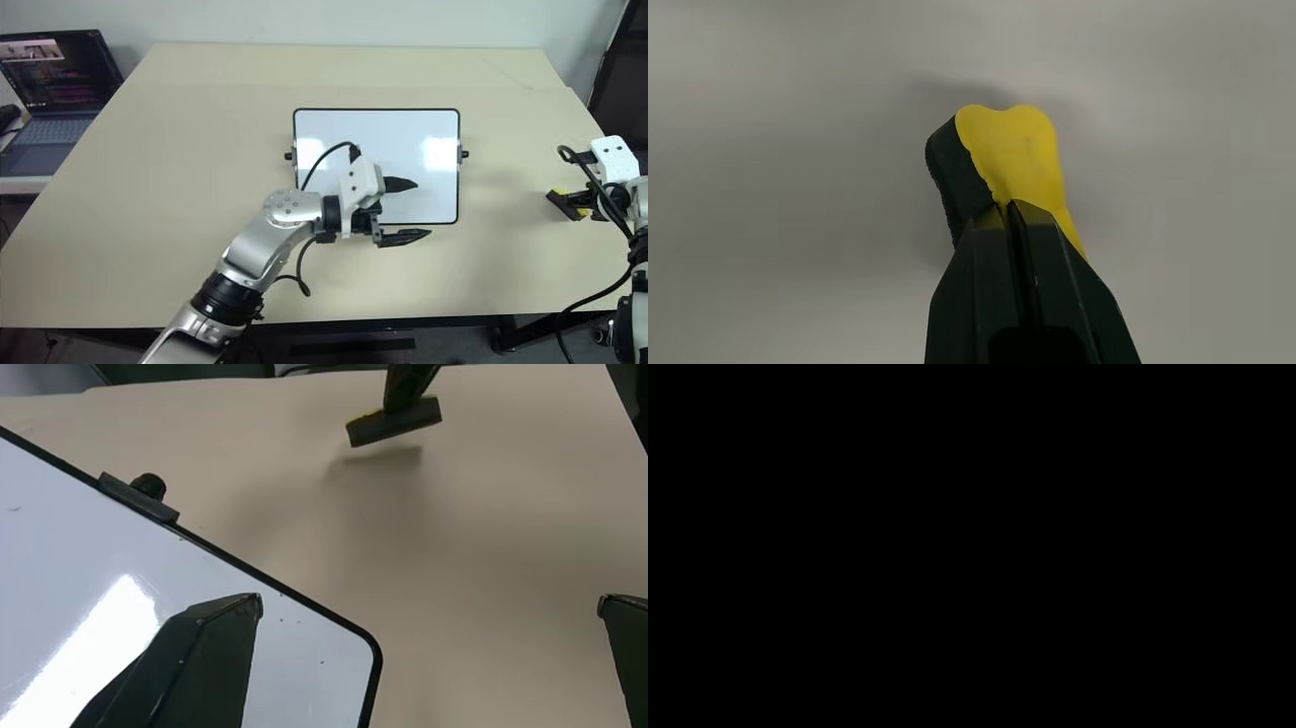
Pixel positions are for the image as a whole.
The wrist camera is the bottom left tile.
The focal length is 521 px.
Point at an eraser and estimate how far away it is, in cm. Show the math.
Pixel: (393, 422)
Opposite edges: (349, 434), (439, 407)
Size in pixels = √((439 − 349)² + (434 − 407)²) = 94 px
Actual size ≈ 7.2 cm
Distance = focal length × actual size / size in pixels = 521 × 7.2 / 94 = 39.9 cm
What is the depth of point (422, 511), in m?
0.35
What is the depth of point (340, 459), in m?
0.42
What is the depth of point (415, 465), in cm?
39.4
